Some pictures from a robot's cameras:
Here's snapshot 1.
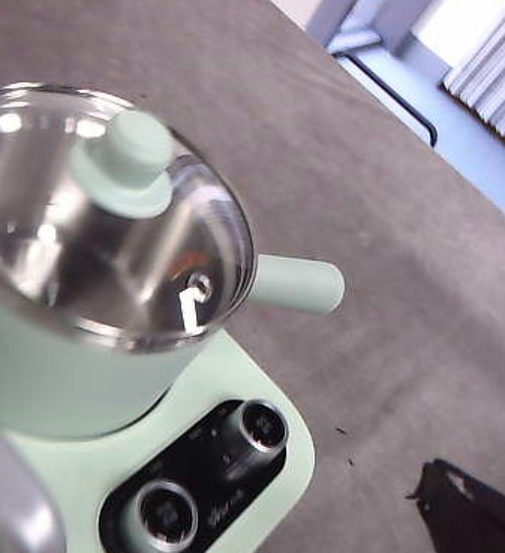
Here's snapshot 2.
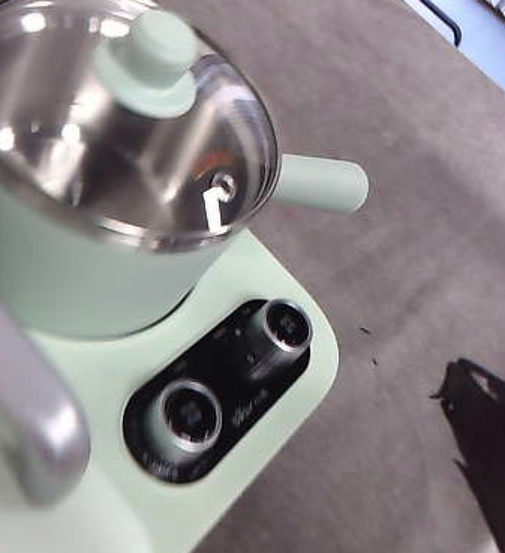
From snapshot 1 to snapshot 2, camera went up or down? down
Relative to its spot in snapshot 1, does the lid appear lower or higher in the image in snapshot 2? higher
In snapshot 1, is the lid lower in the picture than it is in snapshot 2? yes
